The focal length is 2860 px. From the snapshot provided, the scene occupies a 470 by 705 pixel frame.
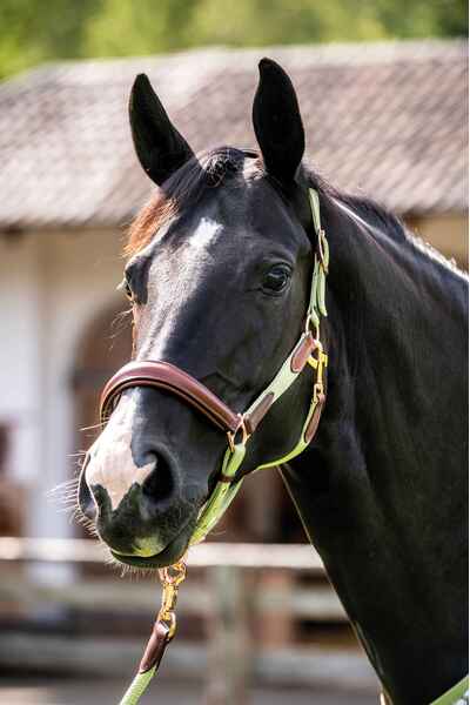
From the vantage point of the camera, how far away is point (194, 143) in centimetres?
2259

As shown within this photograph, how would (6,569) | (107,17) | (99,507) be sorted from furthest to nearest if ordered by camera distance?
1. (107,17)
2. (6,569)
3. (99,507)

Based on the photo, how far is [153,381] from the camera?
496 centimetres

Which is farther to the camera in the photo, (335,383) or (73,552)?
(73,552)

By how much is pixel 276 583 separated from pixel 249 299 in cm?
1383

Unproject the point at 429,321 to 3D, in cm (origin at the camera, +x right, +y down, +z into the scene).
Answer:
(40, -6, 595)

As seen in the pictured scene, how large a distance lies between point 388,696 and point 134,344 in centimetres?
99

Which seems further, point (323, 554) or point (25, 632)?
point (25, 632)

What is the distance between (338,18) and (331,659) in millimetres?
30523

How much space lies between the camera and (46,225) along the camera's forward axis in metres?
21.7

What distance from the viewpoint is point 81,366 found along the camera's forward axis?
23532mm

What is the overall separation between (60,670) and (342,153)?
4383mm

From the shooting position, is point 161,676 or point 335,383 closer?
point 335,383

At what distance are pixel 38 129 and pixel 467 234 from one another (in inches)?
234

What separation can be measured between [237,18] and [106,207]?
25.4m

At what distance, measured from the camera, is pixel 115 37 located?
4728 cm

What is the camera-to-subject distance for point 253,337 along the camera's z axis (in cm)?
522

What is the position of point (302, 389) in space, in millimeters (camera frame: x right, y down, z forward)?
(128, 70, 5432)

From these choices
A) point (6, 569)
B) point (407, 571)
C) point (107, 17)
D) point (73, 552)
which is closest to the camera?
point (407, 571)

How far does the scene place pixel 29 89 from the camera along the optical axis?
26974mm

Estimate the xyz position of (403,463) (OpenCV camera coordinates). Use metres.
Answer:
(0.34, 0.22, 5.78)

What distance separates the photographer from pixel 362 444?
572 cm

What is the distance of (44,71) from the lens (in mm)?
28224
